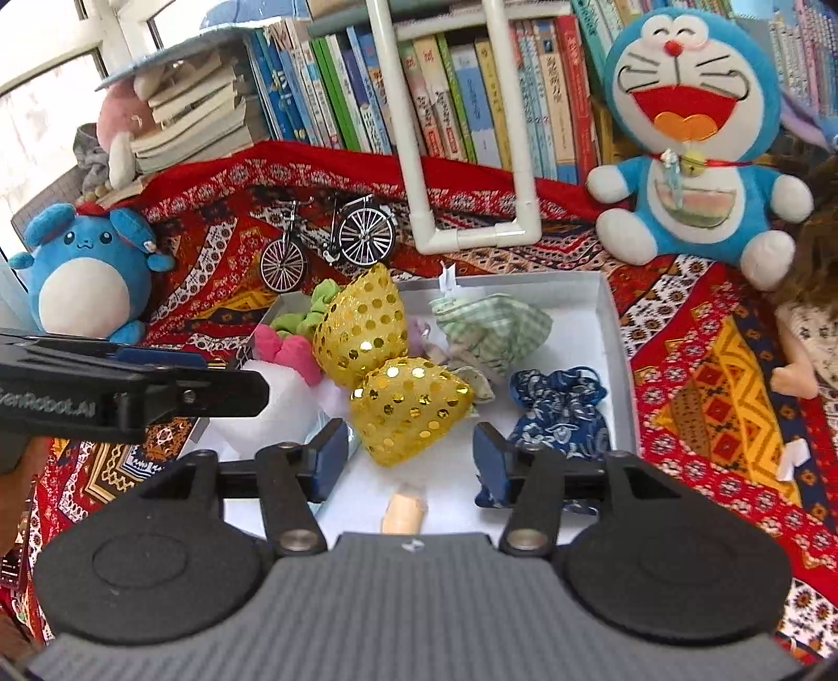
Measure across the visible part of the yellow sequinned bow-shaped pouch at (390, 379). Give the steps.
True size ≈ 10.6 cm
Endpoints: (334, 299), (434, 441)
Apparent size = √((434 - 334)² + (441 - 299)²) = 174 px
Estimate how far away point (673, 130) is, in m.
0.234
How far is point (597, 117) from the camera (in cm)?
32.4
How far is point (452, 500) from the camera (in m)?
0.214
